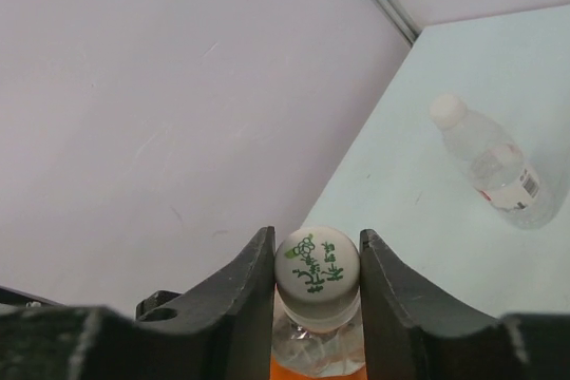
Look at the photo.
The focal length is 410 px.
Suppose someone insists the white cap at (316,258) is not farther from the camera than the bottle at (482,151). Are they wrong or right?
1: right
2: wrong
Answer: 1
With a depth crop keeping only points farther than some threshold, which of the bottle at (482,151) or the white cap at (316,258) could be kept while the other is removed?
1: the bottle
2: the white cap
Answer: 1
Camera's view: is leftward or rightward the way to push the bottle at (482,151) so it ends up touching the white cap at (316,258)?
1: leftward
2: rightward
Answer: 1
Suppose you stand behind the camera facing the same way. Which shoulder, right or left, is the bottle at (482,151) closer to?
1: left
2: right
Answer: 2
